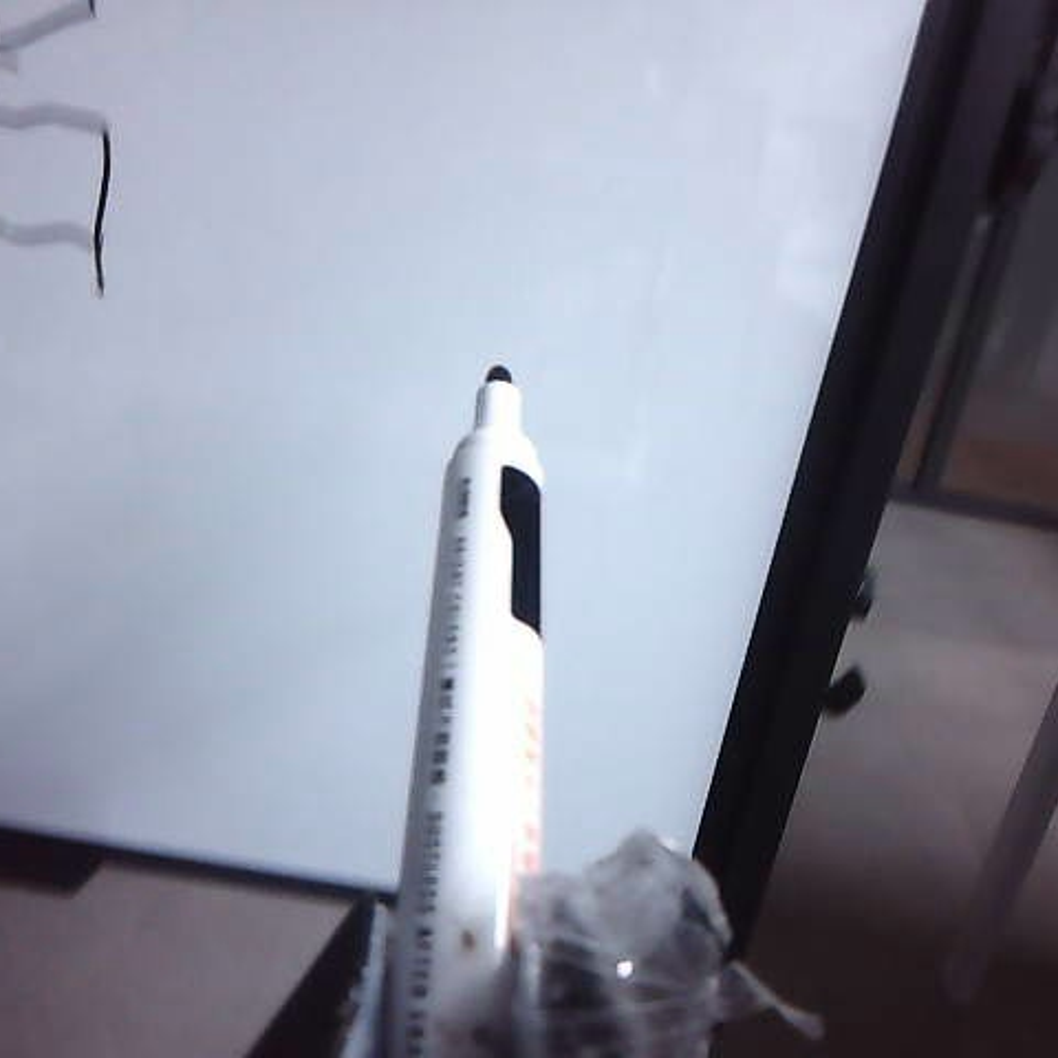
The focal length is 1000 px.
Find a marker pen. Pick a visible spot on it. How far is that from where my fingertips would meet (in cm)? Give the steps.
Where the fingertips would meet: pixel (465, 916), depth ≈ 9.6 cm
Marker pen: pixel (474, 794), depth ≈ 10.7 cm
Forward = object depth - fingertip depth = 10.7 - 9.6 = 1.1 cm
Right of the fingertips ≈ 0.0 cm
Down from the fingertips ≈ -0.8 cm
Total distance = √(forward² + right² + down²) = √(1.1² + 0.0² + (-0.8)²) = 1.4 cm
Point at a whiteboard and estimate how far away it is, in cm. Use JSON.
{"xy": [142, 508], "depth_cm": 46.5}
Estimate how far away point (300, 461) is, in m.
0.451
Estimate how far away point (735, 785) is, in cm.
49.9
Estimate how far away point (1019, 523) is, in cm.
320.0
